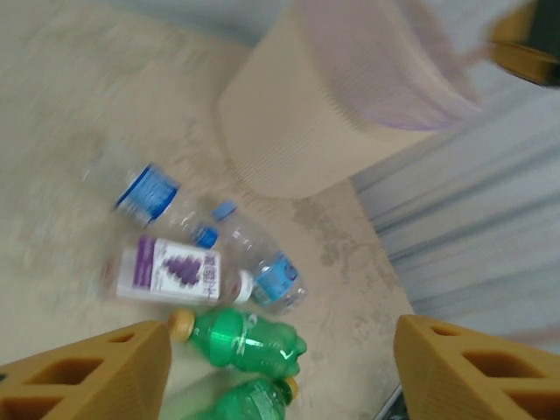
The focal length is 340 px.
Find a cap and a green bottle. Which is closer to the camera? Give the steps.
Cap: pixel (228, 206), depth ≈ 43.4 cm
Green bottle: pixel (238, 339), depth ≈ 34.2 cm
Depths: 34.2 < 43.4
Answer: green bottle
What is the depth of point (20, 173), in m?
0.33
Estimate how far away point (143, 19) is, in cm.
53.7
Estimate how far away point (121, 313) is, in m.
0.33
